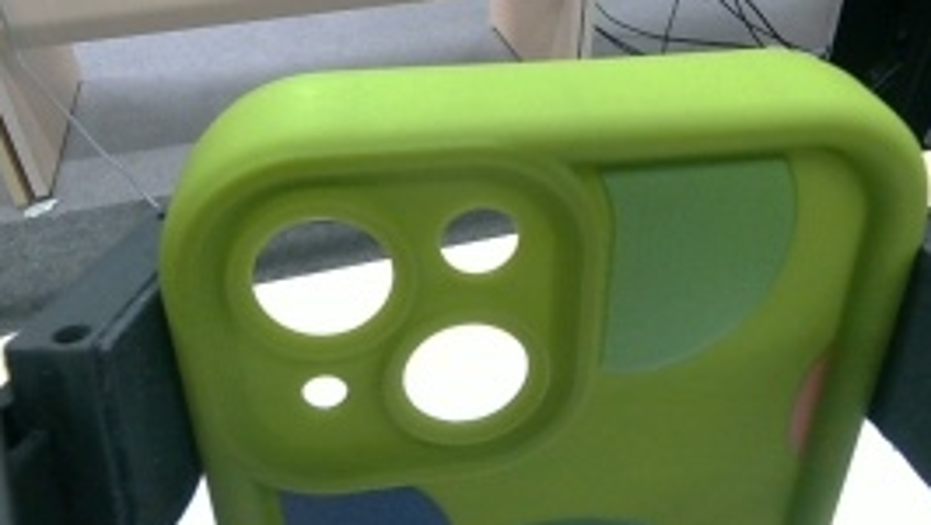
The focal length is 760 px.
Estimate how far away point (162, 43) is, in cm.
219.0
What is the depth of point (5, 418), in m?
0.067
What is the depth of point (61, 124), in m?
1.732
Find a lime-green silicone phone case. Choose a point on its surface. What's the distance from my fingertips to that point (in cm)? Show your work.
Where the fingertips would meet: at (538, 229), depth ≈ 11.4 cm
Lime-green silicone phone case: at (701, 180), depth ≈ 7.3 cm
Forward = object depth - fingertip depth = 7.3 - 11.4 = -4.1 cm
Right of the fingertips ≈ 1.2 cm
Down from the fingertips ≈ -0.7 cm
Distance = √(forward² + right² + down²) = √((-4.1)² + 1.2² + (-0.7)²) = 4.3 cm
